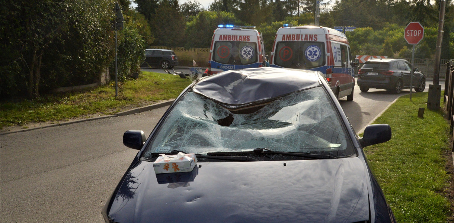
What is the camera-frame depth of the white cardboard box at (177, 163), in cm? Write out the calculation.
Opposite edges: (152, 163), (197, 160)
Real size parallel to the image plane ≈ 29.6 cm
Size in the image = sqrt((197 - 152)^2 + (163 - 160)^2) = 45 px
Focal length ≈ 400 px
Depth = focal length * real size / size in the image = 400 * 29.6 / 45 = 263.1 cm
